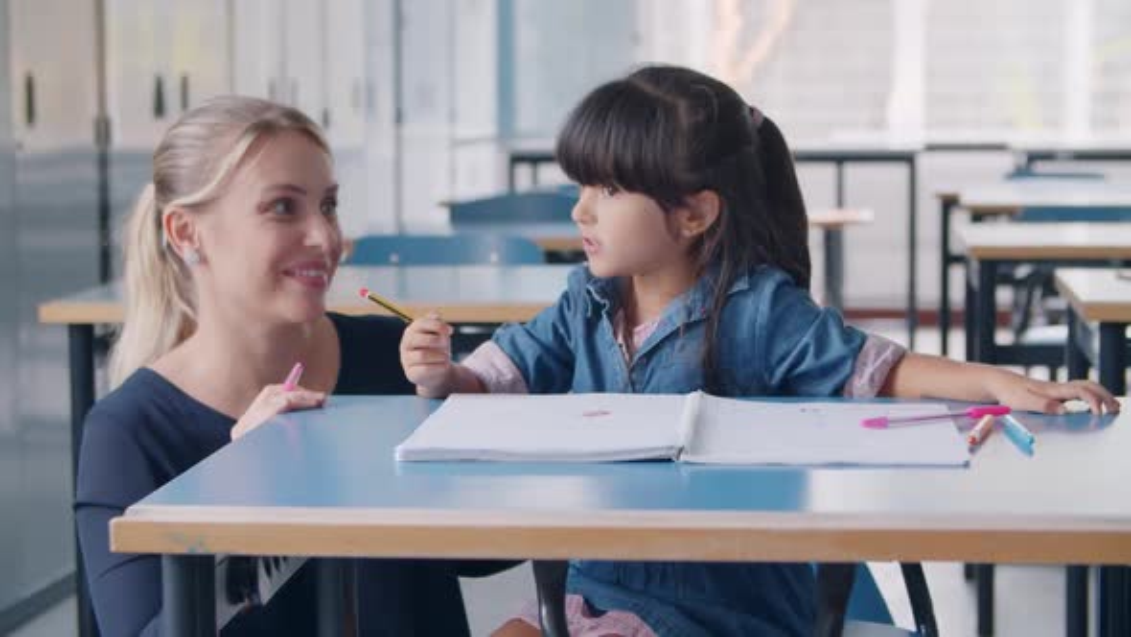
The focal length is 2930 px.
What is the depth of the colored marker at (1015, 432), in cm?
226.1
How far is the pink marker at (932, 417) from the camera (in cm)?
235.0
